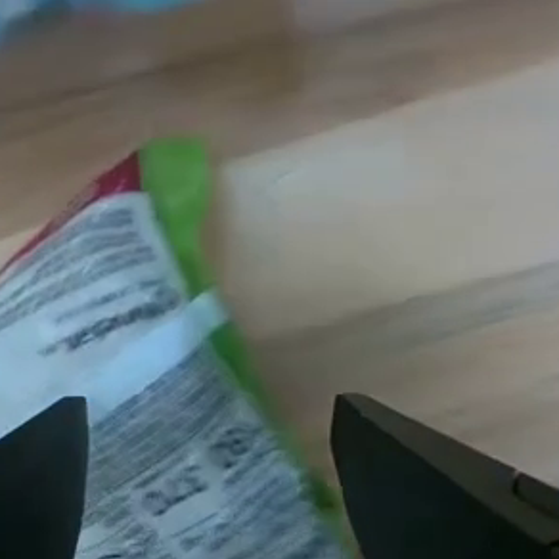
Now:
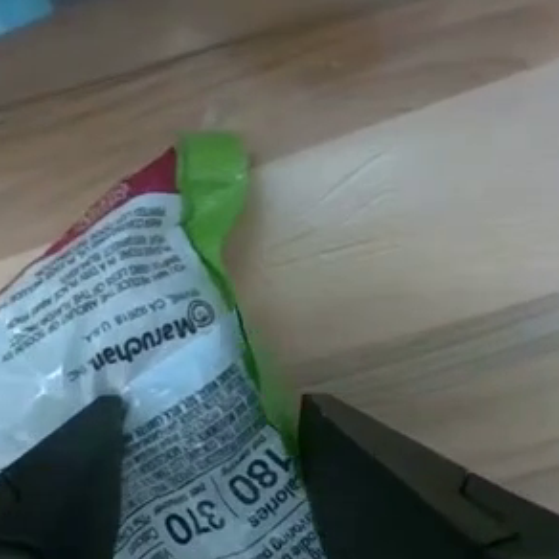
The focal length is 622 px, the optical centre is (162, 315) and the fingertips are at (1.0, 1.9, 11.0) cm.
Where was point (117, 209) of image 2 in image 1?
[88, 208]
